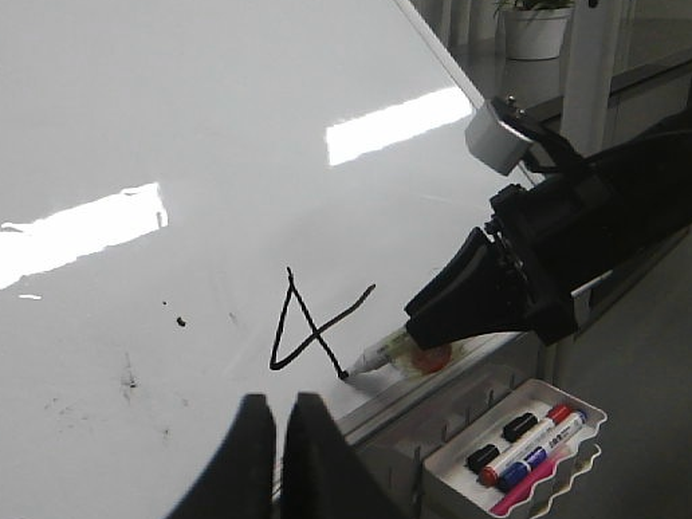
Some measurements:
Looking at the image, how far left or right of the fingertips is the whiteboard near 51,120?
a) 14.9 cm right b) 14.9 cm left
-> b) 14.9 cm left
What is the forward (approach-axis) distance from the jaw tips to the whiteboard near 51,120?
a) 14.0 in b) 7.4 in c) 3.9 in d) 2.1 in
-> a) 14.0 in
